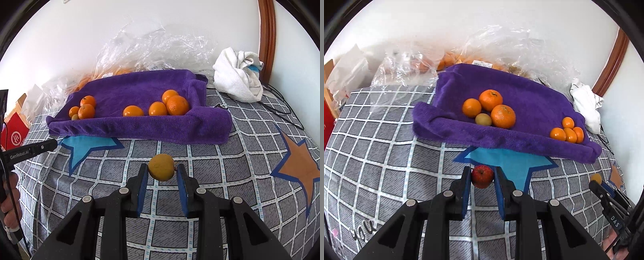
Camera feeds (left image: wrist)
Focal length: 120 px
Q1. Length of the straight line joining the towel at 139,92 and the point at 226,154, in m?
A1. About 0.243m

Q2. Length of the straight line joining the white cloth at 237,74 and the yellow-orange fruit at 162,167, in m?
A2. About 0.254m

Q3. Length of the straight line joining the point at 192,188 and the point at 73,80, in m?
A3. About 0.521m

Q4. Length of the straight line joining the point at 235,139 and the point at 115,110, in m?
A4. About 0.240m

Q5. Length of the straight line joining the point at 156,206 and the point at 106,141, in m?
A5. About 0.138m

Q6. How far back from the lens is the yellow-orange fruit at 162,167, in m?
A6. About 0.110m

